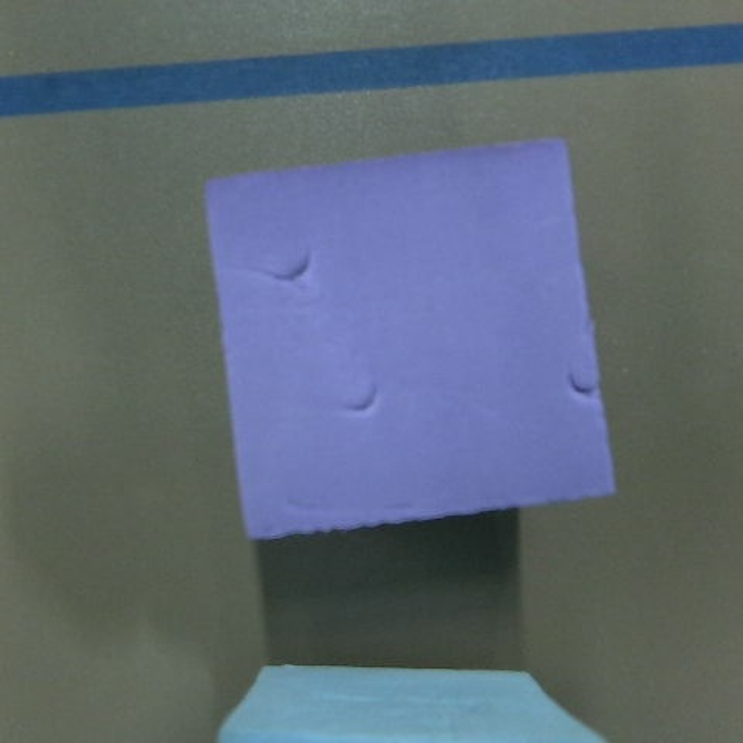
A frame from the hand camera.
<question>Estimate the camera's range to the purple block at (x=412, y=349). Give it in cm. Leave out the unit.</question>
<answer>11.8</answer>
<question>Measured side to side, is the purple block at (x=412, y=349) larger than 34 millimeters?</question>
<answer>yes</answer>
